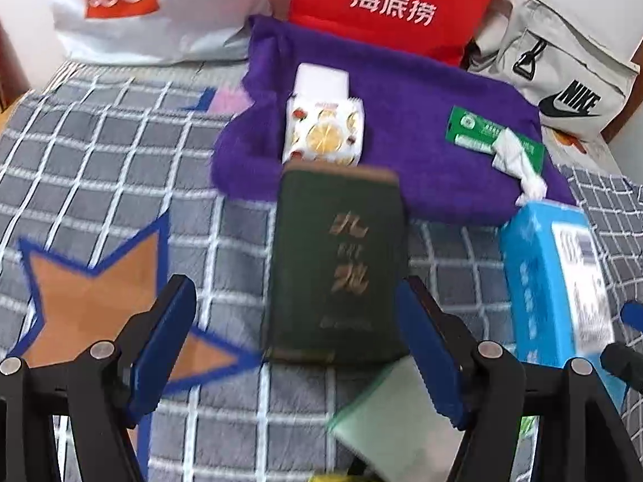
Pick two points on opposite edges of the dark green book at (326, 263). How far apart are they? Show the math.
True size ≈ 7.7 cm
Endpoints: (270, 261), (408, 268)
Size in the image = √((408 - 270)² + (268 - 261)²) = 138 px
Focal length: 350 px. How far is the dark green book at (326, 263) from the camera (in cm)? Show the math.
Distance = focal length × true size / size in the image = 350 × 7.7 / 138 = 19.5 cm
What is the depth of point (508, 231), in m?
0.27
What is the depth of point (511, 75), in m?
0.38
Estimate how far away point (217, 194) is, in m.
0.26
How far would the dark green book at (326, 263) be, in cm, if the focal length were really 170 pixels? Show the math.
Distance = focal length × true size / size in the image = 170 × 7.7 / 138 = 9.5 cm
